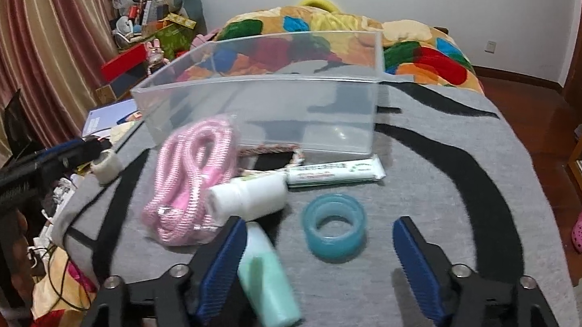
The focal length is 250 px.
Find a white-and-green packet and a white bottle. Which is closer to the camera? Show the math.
White-and-green packet: at (335, 171), depth ≈ 18.5 cm
White bottle: at (248, 199), depth ≈ 14.5 cm
Compare the depths: 14.5 < 18.5
Answer: white bottle
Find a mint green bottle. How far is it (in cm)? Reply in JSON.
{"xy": [269, 290], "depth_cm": 11.6}
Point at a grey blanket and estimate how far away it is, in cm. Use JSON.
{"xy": [424, 173], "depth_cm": 18.7}
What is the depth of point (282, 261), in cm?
14.4
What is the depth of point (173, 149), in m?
0.196
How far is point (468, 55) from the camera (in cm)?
153.1
